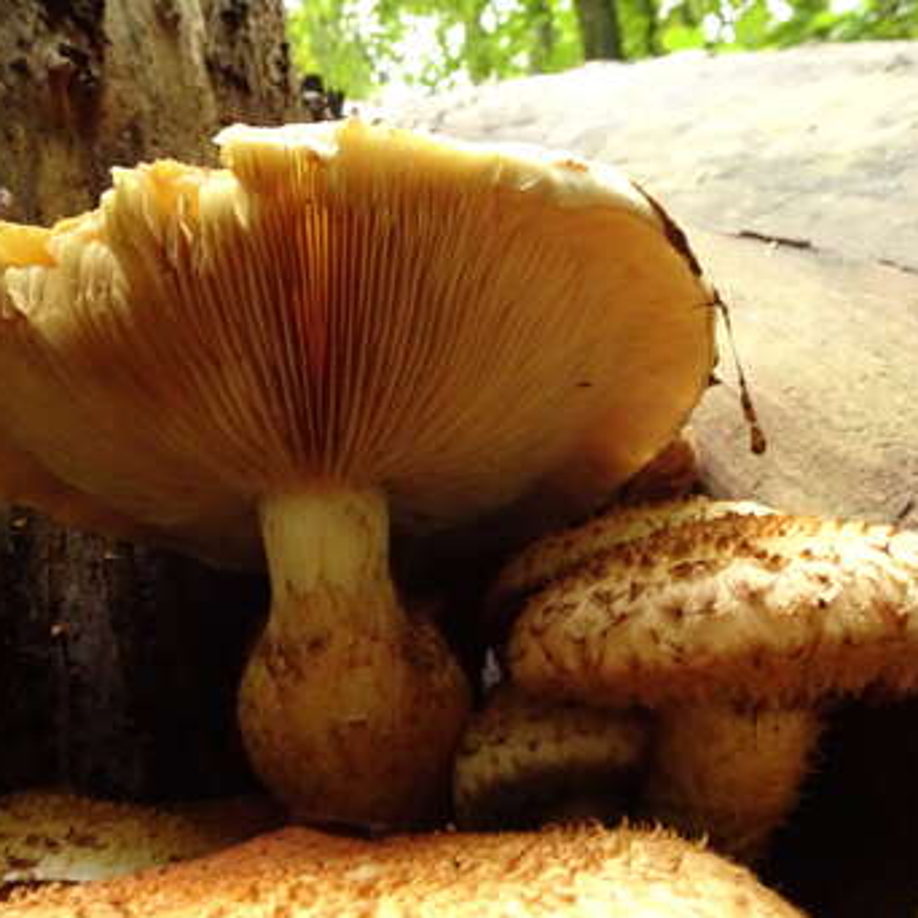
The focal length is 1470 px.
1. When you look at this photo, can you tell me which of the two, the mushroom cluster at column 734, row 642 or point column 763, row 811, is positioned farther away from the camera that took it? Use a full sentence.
Of the mushroom cluster at column 734, row 642 and point column 763, row 811, the more distant from the viewpoint is point column 763, row 811.
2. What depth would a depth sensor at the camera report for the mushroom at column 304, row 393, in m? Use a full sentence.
The depth of the mushroom at column 304, row 393 is 0.198 m.
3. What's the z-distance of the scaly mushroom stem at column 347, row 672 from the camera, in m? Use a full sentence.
The range from the camera to the scaly mushroom stem at column 347, row 672 is 0.205 m.
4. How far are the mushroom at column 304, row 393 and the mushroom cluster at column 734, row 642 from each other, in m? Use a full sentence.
The real-world distance between the mushroom at column 304, row 393 and the mushroom cluster at column 734, row 642 is approximately 0.065 m.
